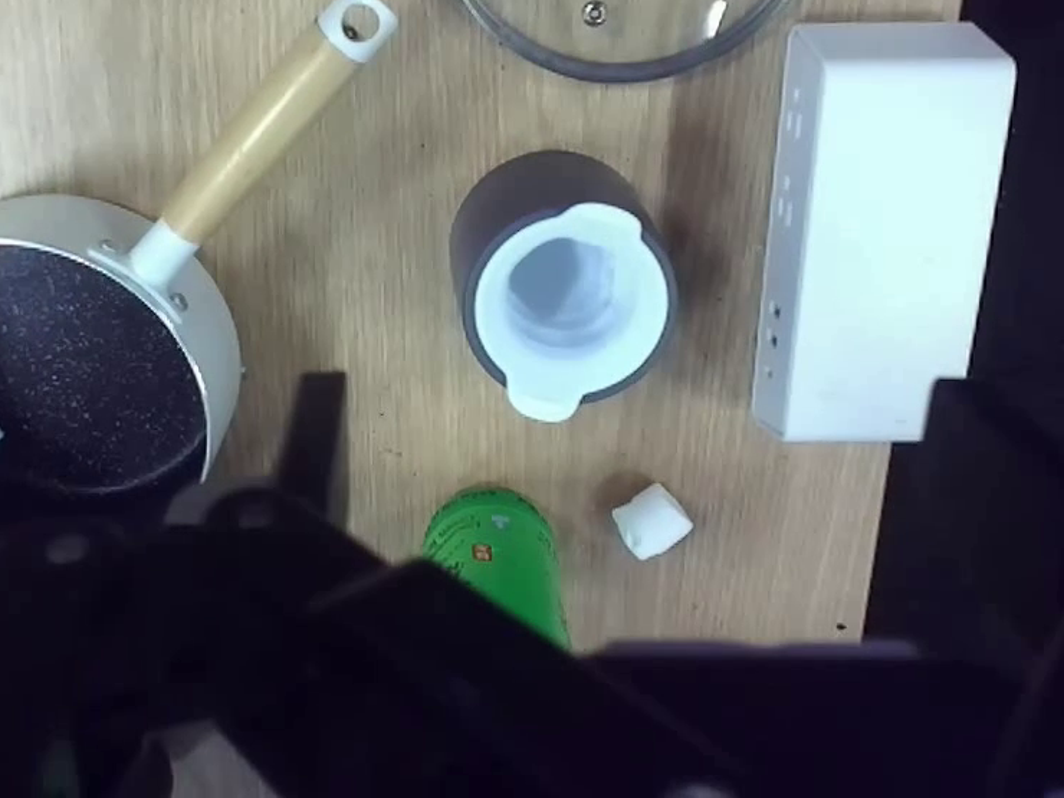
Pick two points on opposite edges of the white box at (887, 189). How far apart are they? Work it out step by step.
True size ≈ 18.2 cm
Edges: (860, 441), (905, 23)
Apparent size = sqrt((905 - 860)^2 + (441 - 23)^2) = 420 px
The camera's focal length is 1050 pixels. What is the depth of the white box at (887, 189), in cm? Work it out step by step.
Depth = focal length * true size / apparent size = 1050 * 18.2 / 420 = 45.5 cm
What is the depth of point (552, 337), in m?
0.467
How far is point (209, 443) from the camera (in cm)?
45.6
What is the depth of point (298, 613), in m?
0.097
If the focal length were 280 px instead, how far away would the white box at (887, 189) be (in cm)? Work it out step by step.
Depth = focal length * true size / apparent size = 280 * 18.2 / 420 = 12.1 cm
